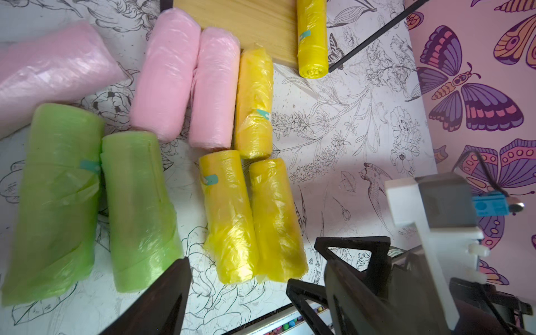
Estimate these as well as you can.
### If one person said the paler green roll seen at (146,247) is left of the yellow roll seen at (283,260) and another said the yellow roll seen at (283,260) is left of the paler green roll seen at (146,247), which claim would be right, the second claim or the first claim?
the first claim

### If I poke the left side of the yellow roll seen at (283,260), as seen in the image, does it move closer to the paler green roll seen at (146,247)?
no

